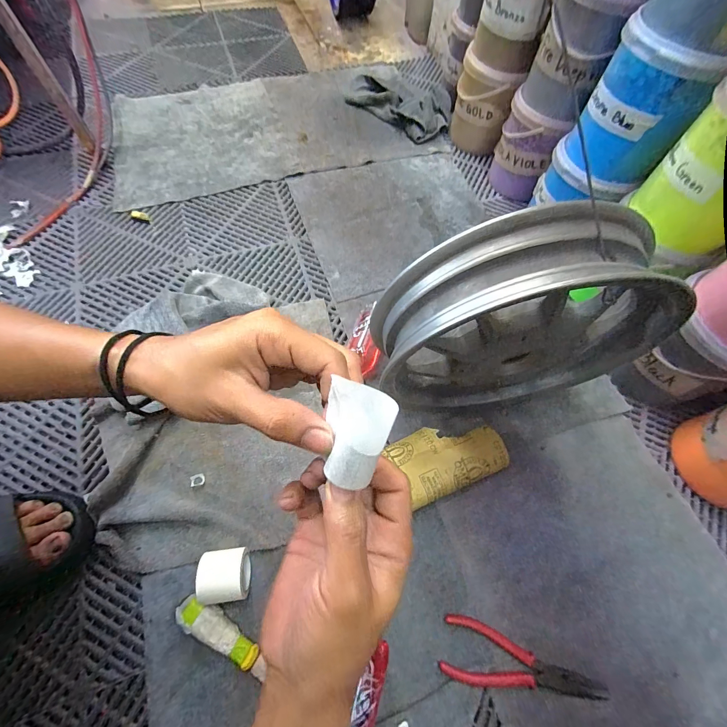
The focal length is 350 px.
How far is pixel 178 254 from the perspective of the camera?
0.67 meters

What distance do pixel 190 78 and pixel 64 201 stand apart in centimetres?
51.1

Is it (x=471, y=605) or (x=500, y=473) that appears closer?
(x=471, y=605)

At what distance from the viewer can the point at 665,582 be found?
0.47 m

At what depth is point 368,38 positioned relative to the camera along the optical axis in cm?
105.7

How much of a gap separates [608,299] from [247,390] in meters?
0.35

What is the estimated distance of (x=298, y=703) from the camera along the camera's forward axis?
17.9cm

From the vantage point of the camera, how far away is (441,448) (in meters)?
0.49

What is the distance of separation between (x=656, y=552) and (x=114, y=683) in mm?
701

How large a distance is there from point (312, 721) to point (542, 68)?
0.87 metres

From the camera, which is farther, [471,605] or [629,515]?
[629,515]

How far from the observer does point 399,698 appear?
1.292ft

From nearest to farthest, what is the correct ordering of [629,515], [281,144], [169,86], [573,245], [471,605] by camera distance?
[573,245] → [471,605] → [629,515] → [281,144] → [169,86]

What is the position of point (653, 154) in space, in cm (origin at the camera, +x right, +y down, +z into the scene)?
(42.0, -30.2, 50.5)

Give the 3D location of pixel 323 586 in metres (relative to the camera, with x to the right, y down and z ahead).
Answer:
(-0.020, 0.112, 0.175)

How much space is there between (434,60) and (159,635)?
4.665 ft

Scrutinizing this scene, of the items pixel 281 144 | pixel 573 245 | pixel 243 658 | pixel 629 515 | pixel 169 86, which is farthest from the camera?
pixel 169 86

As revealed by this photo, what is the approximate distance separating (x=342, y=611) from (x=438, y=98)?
1.03 m

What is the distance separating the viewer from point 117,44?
3.102 feet

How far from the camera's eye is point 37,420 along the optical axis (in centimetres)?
52.2

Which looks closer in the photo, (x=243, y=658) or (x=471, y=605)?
(x=243, y=658)

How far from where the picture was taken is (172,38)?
97.1cm

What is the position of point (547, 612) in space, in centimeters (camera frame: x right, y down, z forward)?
(23.4, 31.6, 44.4)
